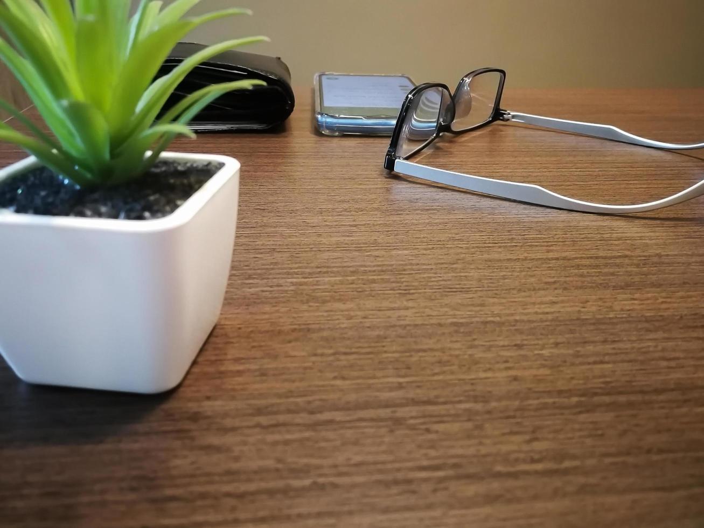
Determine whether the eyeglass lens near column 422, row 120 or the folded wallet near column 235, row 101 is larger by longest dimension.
The folded wallet comes out bigger.

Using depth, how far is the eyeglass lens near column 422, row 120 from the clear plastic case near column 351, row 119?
It's about 0.052 m.

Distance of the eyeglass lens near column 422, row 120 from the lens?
It's about 0.582 m away.

